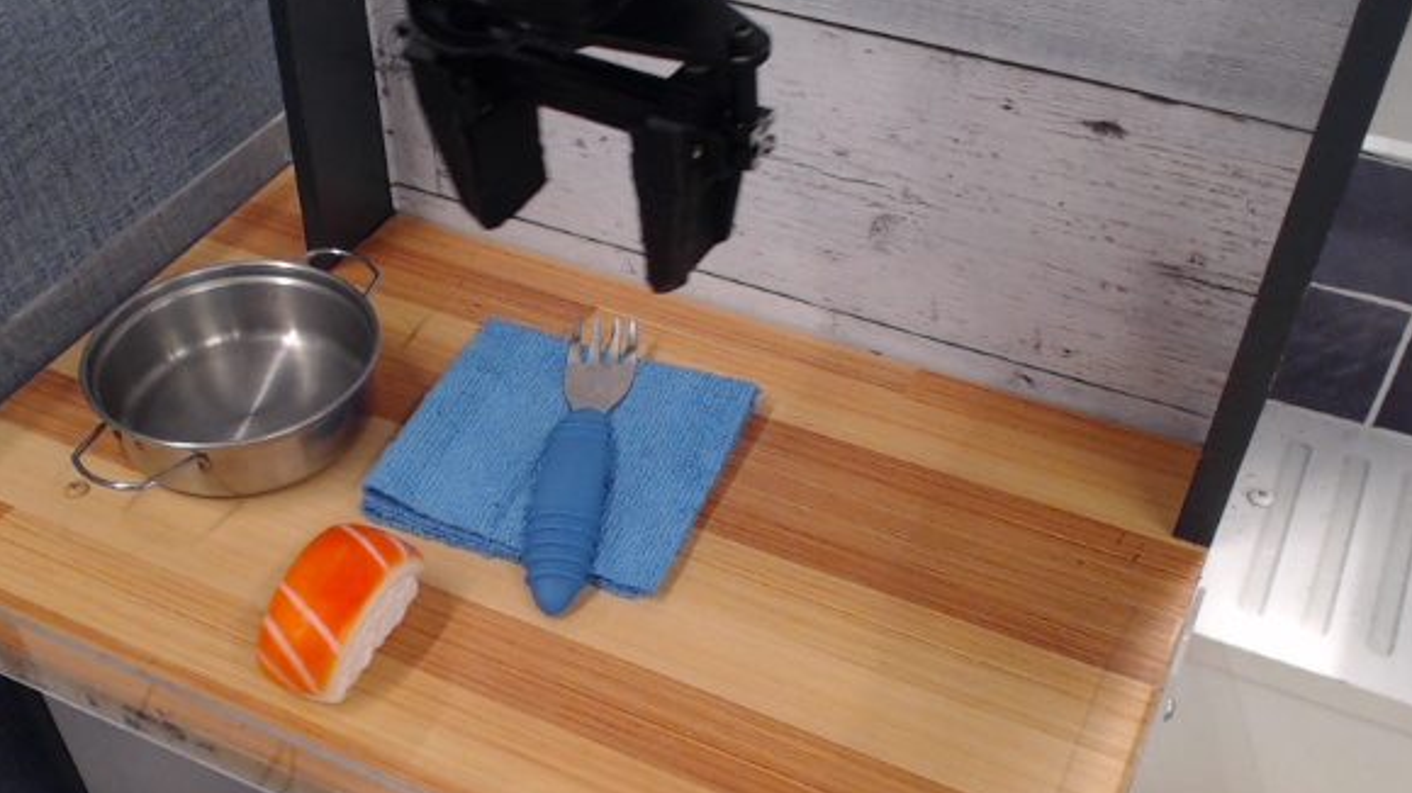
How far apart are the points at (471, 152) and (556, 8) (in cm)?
5.7
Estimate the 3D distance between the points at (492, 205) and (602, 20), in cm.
7.3
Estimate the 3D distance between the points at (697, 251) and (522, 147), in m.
0.06
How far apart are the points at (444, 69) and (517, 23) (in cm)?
3.1
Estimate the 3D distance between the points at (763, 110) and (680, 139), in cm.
2.0
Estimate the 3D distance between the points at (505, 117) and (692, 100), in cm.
7.0
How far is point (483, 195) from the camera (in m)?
0.38
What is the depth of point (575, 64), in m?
0.34
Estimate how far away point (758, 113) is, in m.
0.32
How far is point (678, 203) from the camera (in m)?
0.33
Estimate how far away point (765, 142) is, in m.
0.33
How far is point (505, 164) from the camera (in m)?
0.38
